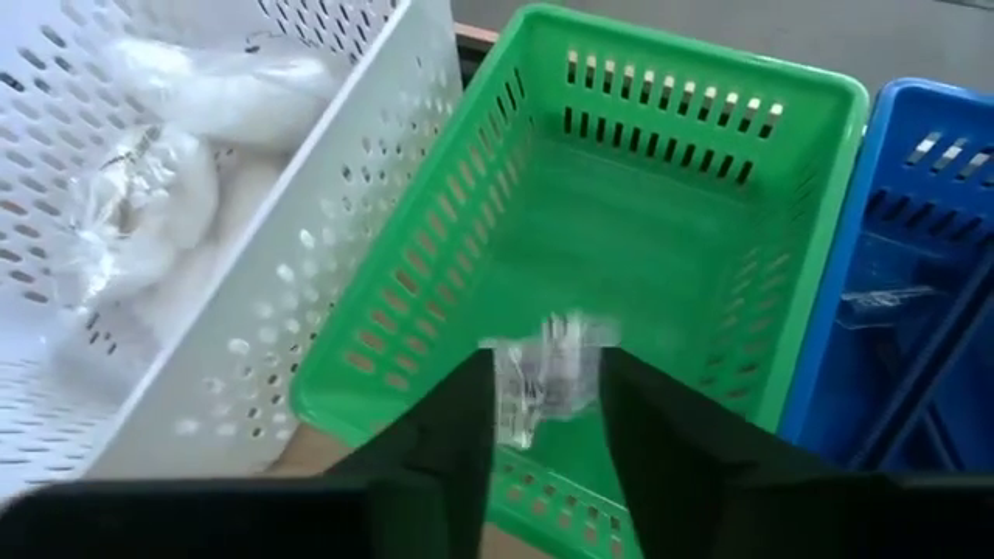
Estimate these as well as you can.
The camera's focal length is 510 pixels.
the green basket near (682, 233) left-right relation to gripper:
right
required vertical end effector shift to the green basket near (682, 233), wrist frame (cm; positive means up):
0.5
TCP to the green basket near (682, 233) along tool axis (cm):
8.8
